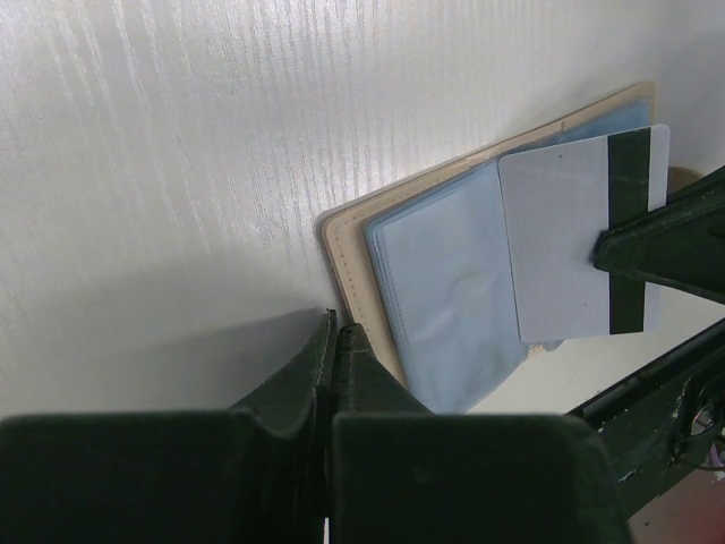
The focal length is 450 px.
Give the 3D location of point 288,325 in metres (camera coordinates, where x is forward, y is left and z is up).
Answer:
(0.144, 0.025, -0.016)

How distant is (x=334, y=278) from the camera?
147 mm

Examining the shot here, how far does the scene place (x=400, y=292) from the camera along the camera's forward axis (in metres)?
0.150

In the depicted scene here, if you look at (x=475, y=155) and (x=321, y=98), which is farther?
(x=475, y=155)

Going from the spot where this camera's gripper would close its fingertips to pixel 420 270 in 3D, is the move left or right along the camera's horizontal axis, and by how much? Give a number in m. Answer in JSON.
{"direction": "right", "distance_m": 0.025}

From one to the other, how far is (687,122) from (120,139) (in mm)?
241

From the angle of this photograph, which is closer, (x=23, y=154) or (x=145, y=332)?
(x=23, y=154)

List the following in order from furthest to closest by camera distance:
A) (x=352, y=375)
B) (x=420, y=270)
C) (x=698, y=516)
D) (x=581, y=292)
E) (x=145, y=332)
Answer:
(x=698, y=516) → (x=581, y=292) → (x=420, y=270) → (x=145, y=332) → (x=352, y=375)

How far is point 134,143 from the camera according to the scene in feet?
0.352

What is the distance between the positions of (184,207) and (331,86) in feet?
0.174

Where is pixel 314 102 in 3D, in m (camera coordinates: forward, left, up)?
(0.125, 0.014, 0.049)

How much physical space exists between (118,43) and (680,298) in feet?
1.016

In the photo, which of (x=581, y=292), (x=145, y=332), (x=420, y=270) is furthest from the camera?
(x=581, y=292)

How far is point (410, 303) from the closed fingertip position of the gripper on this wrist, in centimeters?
2.4

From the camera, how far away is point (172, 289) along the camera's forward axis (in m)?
0.123

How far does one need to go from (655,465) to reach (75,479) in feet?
1.346

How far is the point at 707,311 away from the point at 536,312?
0.636 ft

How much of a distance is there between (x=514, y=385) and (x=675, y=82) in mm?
157

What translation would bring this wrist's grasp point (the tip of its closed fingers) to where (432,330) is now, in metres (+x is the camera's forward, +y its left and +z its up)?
(0.012, -0.031, 0.000)

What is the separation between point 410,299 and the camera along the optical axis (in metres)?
0.153

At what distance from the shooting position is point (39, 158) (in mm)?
100

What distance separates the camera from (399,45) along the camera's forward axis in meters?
0.131

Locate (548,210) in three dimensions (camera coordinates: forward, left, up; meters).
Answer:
(0.163, -0.068, 0.025)

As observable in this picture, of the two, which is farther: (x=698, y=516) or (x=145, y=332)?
(x=698, y=516)

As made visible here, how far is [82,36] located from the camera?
9.6cm

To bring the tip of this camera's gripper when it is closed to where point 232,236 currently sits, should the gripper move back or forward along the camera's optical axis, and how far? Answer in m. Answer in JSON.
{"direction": "back", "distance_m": 0.023}

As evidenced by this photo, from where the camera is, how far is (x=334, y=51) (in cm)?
12.3
